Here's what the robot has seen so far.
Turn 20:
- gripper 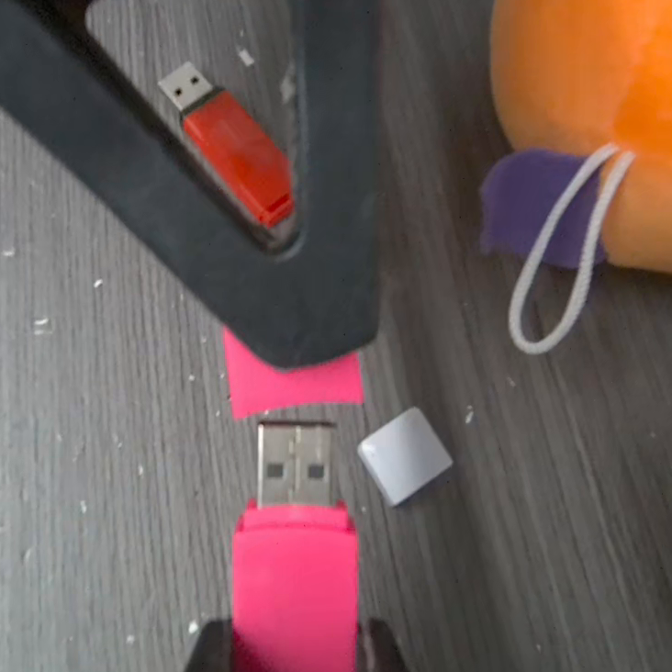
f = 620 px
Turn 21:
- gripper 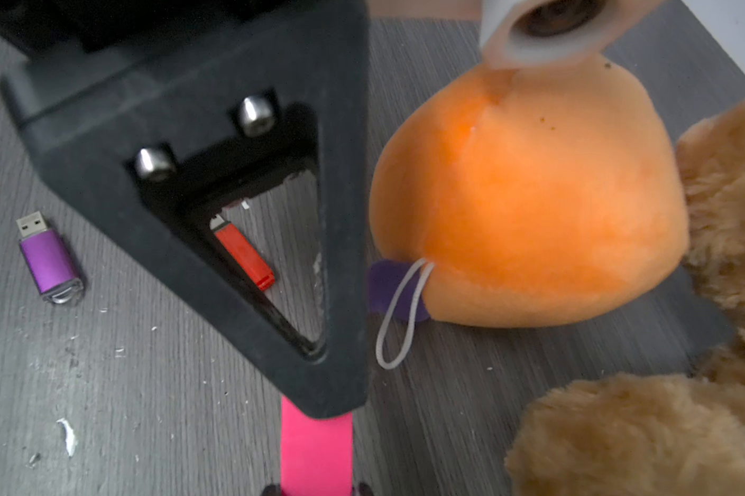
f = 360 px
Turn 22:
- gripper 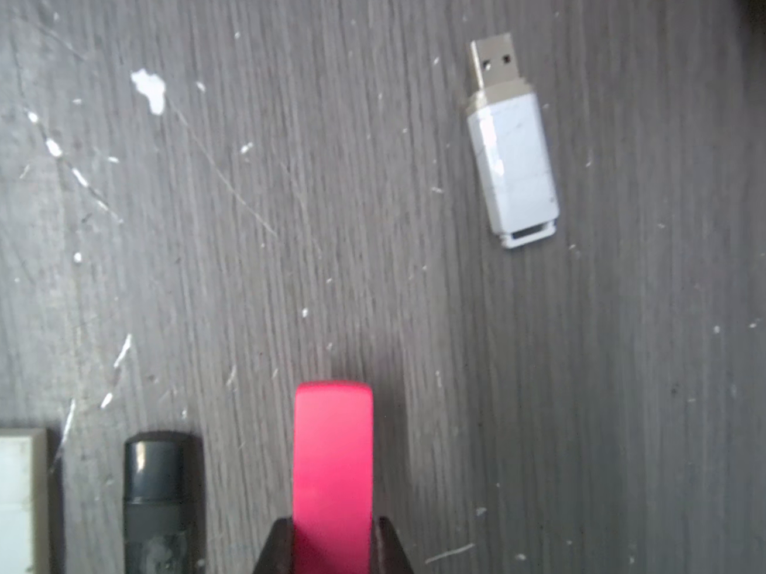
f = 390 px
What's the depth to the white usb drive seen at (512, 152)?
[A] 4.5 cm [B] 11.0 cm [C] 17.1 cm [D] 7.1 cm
B
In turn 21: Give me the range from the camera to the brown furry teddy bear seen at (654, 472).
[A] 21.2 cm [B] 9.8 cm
B
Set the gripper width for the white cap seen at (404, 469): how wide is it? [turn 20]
1.9 cm
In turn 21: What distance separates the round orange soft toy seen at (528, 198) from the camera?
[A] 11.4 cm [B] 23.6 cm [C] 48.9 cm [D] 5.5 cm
A
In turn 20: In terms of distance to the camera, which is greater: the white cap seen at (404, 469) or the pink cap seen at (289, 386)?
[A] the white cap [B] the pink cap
A
